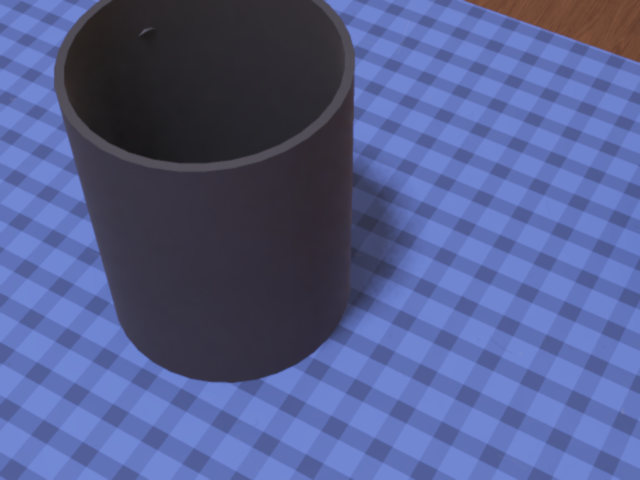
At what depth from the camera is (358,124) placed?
471mm

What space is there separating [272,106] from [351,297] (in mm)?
78

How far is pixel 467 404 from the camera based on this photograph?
385 mm

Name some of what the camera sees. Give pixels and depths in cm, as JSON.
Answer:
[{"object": "mug", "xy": [224, 228], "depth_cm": 32.3}]

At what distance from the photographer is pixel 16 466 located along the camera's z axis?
372 millimetres

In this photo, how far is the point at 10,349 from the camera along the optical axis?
40.1cm

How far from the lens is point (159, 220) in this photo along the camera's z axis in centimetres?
32.2

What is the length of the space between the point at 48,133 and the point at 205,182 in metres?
0.187

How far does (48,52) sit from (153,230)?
20.8 centimetres

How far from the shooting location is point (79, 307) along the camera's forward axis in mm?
413

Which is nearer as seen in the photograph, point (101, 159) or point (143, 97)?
point (101, 159)

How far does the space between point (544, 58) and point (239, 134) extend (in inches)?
6.31

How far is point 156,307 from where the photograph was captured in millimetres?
362

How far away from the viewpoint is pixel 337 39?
342 millimetres

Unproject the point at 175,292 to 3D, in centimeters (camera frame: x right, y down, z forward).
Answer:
(-4.7, 1.7, 35.0)

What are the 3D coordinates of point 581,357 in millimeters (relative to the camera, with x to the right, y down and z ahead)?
(95, 43, 396)

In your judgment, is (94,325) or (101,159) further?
(94,325)

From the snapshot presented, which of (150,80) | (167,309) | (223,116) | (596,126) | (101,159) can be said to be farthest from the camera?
(596,126)
